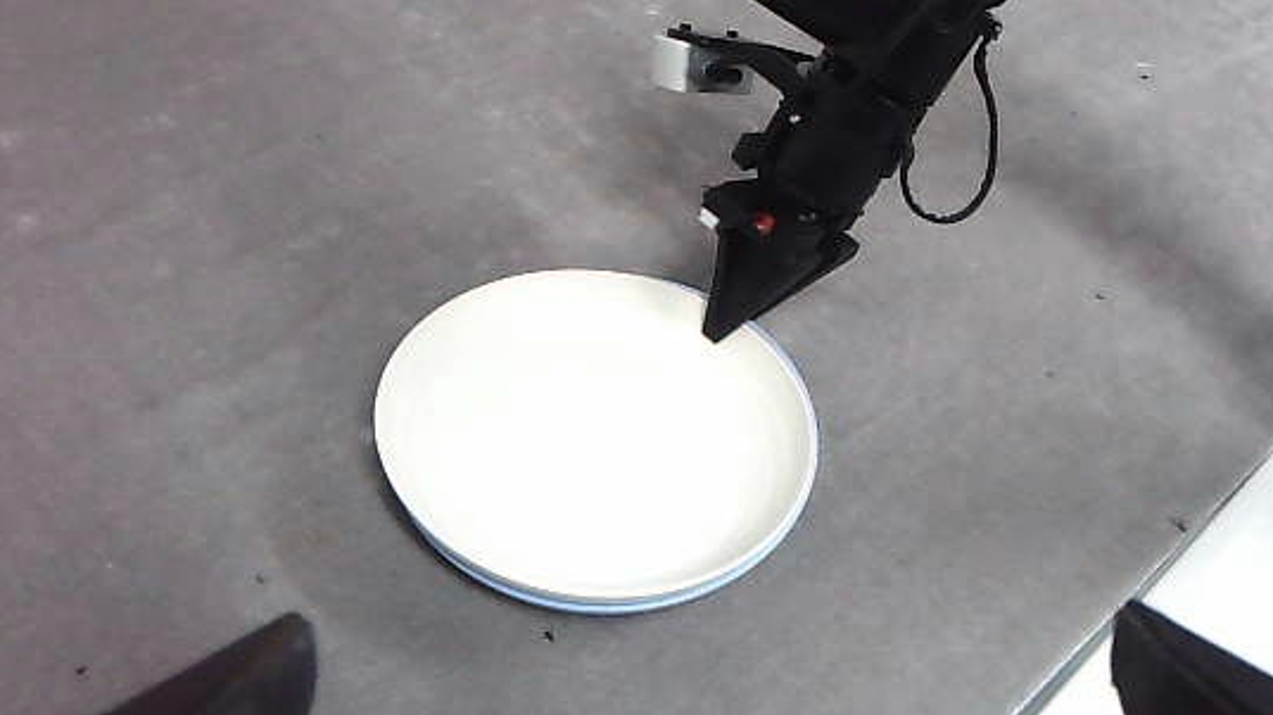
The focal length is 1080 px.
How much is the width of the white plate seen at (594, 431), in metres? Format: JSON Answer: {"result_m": 0.209}
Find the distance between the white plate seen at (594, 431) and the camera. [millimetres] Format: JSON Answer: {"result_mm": 527}
